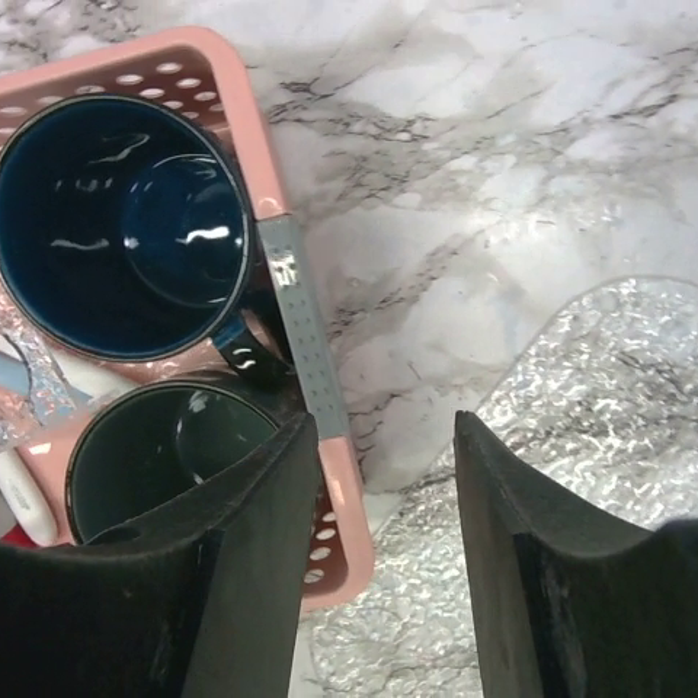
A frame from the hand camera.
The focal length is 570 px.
- left/right distance from the fingertips to the blue mug at 112,226
(Unit: centimetres) Roughly is fine.
- That's 12 centimetres left.
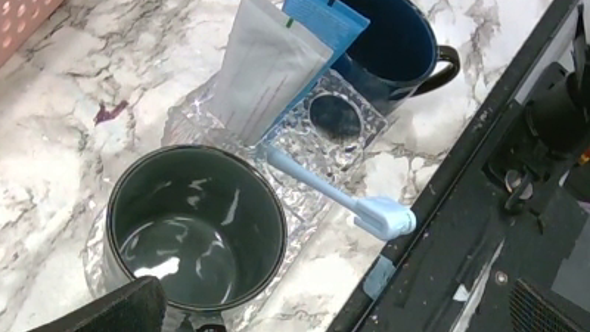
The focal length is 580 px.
- left/right distance from the fingertips to the black table rail
(Unit: centimetres) Roughly is fine.
- That's 7 centimetres right.
